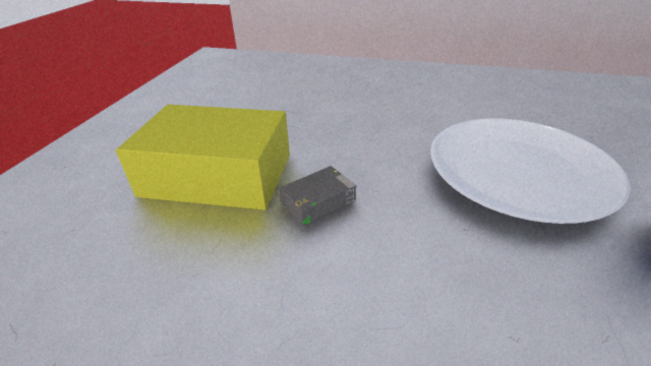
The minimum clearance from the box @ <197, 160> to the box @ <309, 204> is 0.010 meters.
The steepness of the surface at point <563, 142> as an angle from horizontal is 25 deg.
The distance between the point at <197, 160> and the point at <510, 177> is 0.274 meters.
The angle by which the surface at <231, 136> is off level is 0 deg.
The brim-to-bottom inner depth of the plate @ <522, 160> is 0.012 meters.
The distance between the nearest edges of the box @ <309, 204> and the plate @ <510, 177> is 0.076 meters.
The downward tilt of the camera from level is 37 deg.
